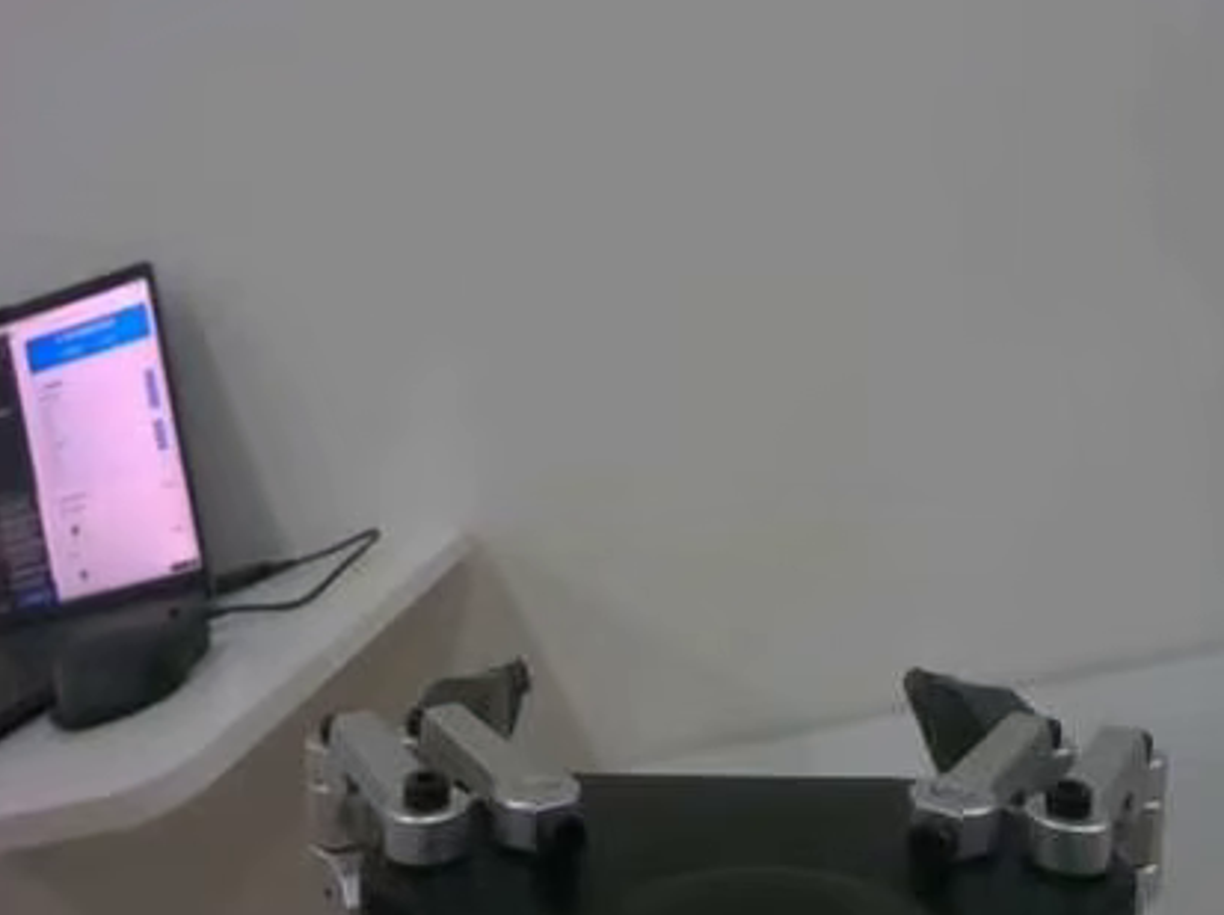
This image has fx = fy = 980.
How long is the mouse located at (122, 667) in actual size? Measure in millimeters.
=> 83 mm end to end.
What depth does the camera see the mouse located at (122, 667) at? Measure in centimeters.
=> Around 49.0 cm.
